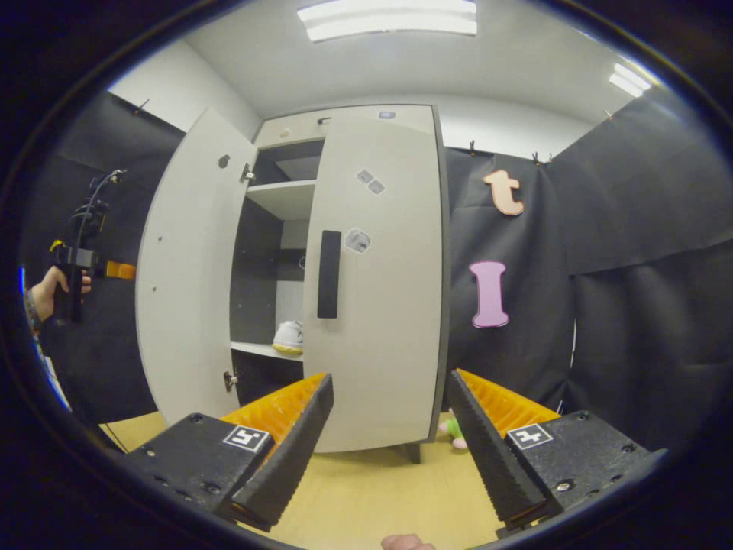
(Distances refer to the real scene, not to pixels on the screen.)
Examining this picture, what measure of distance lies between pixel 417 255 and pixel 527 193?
35.21 inches

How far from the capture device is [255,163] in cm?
57.0

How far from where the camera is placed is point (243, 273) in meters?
0.587

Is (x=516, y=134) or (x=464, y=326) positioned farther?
(x=516, y=134)

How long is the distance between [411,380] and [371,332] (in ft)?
0.428

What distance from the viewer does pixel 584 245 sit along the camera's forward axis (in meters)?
0.701

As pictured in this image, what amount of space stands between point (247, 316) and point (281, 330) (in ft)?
0.645

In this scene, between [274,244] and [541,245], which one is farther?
[541,245]

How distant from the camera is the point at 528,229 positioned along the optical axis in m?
0.873

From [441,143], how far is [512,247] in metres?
0.617

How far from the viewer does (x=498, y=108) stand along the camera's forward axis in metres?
1.095

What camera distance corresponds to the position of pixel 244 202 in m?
0.567

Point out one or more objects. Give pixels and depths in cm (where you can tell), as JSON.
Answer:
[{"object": "wooden table", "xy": [382, 489]}, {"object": "shoe cabinet", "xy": [344, 126]}, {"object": "white sneaker", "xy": [289, 337], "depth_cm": 46.1}]

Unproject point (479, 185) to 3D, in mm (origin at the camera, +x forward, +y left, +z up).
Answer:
(978, -516, 478)

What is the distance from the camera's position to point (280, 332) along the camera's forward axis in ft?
1.534

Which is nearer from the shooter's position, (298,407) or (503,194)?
(298,407)

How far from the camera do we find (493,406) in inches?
3.69

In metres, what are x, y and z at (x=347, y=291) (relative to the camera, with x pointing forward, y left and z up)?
(0.425, 0.033, -0.032)
